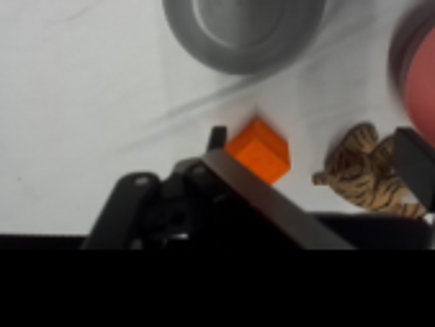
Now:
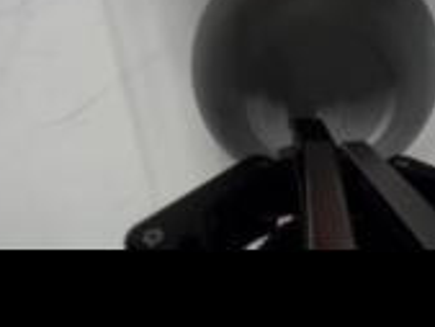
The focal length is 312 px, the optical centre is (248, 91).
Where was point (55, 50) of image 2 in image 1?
out of view
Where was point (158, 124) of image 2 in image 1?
[136, 29]
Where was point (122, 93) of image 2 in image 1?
[112, 3]
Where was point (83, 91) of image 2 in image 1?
out of view
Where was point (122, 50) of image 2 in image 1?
out of view
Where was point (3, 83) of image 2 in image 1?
out of view
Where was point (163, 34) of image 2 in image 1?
out of view
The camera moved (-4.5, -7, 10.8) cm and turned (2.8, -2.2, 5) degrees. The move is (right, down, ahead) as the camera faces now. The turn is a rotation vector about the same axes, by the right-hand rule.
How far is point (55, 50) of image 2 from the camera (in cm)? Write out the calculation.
In image 1: out of view, so can't triangulate
Depth ≈ 24.1 cm
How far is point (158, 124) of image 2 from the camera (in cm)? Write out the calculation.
In image 1: (136, 29)
Lens distortion: small
Without the rotation = (136, 29) rotated by (-2.8, 2.2, -5) degrees = (146, 55)
Disparity in y = 55 − 124 = -69 px
Pixels from centre = 55 − 91 = -36 px
Depth = (focal length × move down − pixels from centre × move ahead) ÷ disparity = (312 × (-7) − (-36) × 10.8) ÷ (-69) = (-2184 − (-388.8)) ÷ (-69) = -1795.2 ÷ (-69) = 26.0 cm
